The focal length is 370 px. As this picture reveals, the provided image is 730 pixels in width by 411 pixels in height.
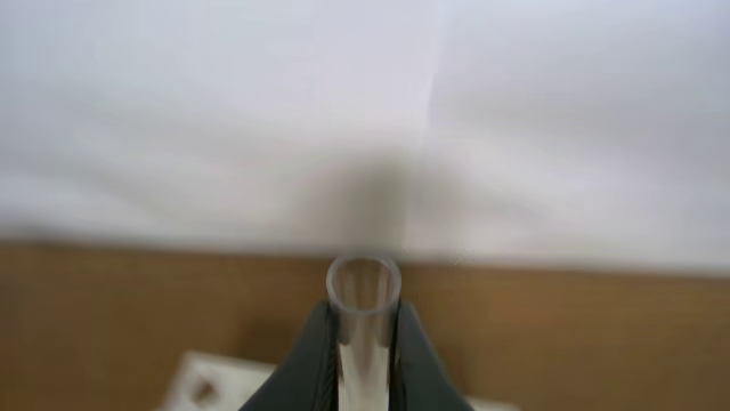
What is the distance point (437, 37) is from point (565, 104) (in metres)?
0.09

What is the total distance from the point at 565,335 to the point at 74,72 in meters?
0.42

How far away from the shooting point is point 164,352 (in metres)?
0.32

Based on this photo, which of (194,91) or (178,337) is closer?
(194,91)

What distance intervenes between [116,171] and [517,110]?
1.000 feet

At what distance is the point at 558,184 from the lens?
27.9 centimetres

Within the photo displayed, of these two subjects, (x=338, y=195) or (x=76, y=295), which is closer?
(x=338, y=195)

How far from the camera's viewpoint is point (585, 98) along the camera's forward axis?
0.23 meters

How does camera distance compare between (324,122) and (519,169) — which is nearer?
(324,122)

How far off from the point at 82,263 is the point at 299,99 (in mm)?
314

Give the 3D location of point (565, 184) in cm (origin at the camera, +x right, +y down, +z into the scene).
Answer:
(15.0, -1.9, 27.9)

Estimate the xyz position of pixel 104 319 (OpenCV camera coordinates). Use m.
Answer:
(-0.241, 0.101, 0.341)

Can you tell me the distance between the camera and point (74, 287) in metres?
0.36

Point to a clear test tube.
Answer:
(364,299)

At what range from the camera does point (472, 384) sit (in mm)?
301

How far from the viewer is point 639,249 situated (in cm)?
33.2

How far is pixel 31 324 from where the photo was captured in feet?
1.11

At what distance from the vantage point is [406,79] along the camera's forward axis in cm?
22.4
